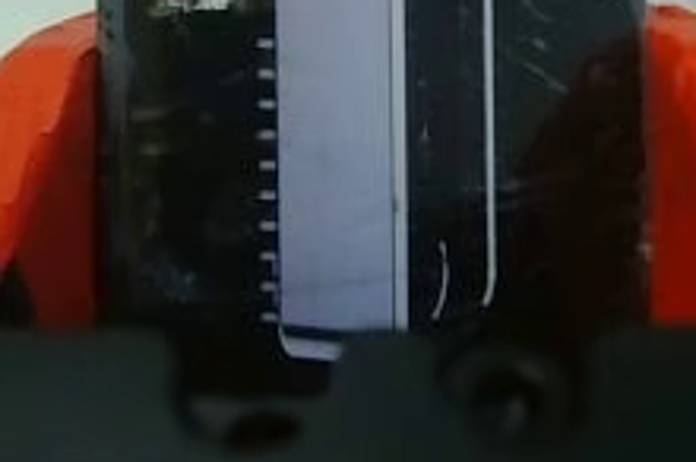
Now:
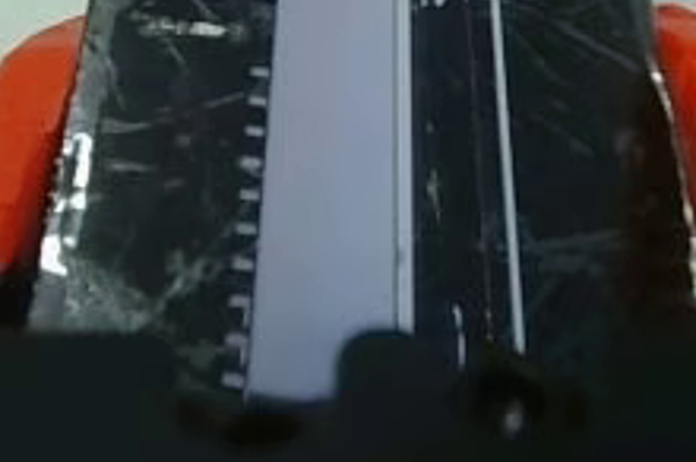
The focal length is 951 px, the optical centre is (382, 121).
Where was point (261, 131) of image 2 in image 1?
moved
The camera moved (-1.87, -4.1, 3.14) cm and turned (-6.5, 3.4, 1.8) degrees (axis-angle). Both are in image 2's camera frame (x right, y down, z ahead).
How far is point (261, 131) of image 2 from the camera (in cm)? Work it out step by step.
Match in image 1: it moved, so can't triangulate
Depth ≈ 10.0 cm
